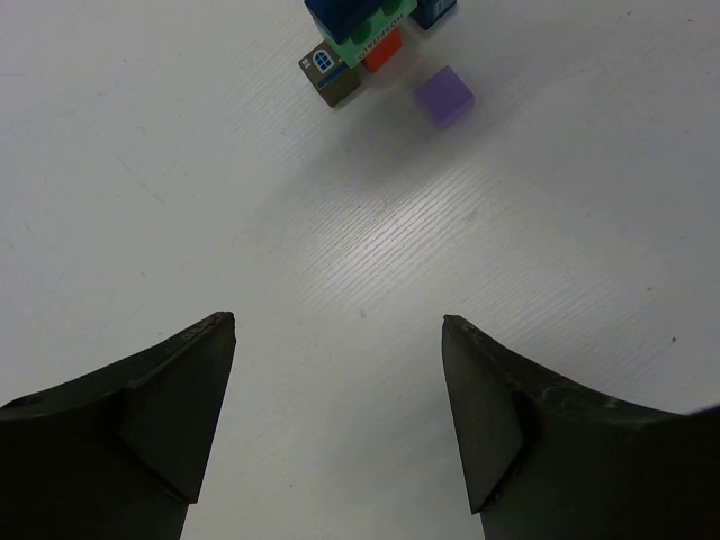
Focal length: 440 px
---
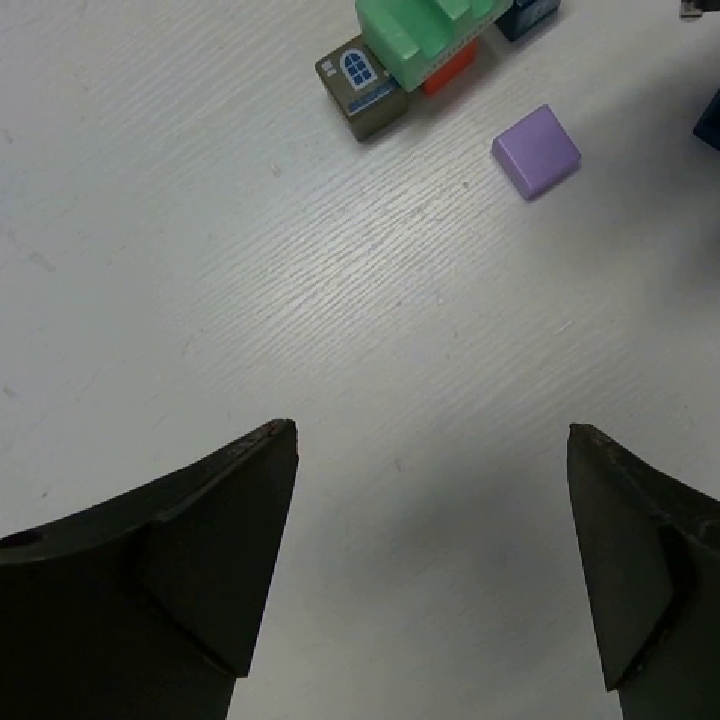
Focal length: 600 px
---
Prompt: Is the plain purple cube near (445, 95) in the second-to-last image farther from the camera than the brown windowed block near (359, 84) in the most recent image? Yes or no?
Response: yes

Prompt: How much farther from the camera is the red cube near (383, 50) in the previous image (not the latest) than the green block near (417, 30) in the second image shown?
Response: 7.9 cm

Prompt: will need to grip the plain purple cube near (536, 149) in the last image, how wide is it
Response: 3.3 cm

